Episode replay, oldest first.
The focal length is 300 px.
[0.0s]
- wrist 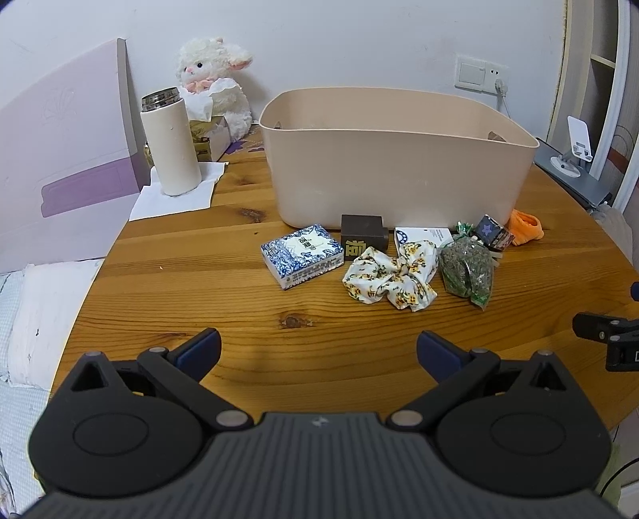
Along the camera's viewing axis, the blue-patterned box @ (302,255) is two hundred sixty-six millimetres out.
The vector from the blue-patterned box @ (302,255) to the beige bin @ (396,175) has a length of one hundred thirteen millimetres.
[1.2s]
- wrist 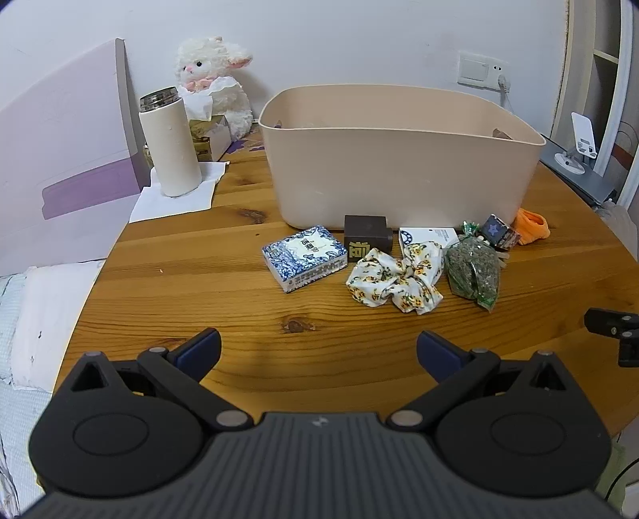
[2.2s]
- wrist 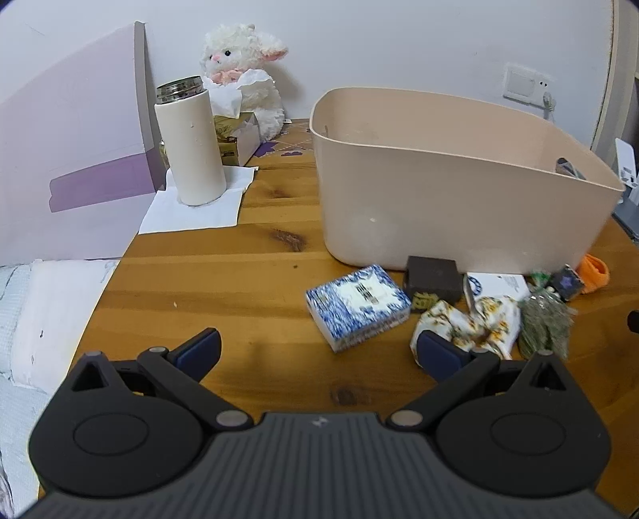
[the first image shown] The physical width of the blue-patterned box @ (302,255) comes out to sixty-seven millimetres.
